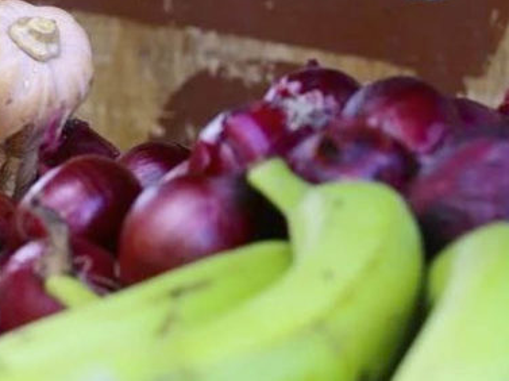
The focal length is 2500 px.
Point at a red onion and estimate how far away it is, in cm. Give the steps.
Pixel: (186, 223)
Edges: (119, 253), (254, 195)
Apparent span = √((254 − 119)² + (253 − 195)²) = 147 px
True span ≈ 7.2 cm
Depth = focal length × true span ÷ apparent span = 2500 × 7.2 ÷ 147 = 122.4 cm
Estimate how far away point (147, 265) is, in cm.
122.7
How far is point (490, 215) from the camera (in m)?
1.197
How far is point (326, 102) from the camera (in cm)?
132.4
